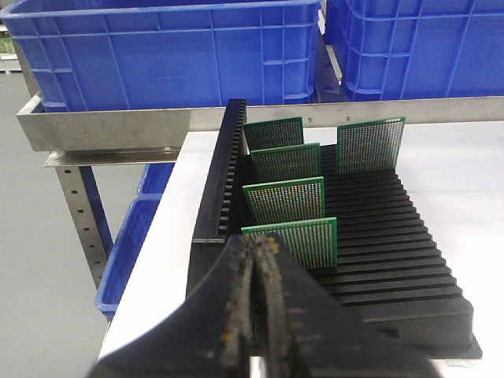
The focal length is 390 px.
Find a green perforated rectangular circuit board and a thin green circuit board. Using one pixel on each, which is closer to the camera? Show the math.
Green perforated rectangular circuit board: at (293, 200), depth: about 30.0 cm
Thin green circuit board: at (293, 161), depth: about 34.8 cm
Comparison: 30.0 < 34.8
Closer: green perforated rectangular circuit board
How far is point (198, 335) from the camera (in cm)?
6.5
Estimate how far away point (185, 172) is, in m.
0.490
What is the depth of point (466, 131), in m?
0.548
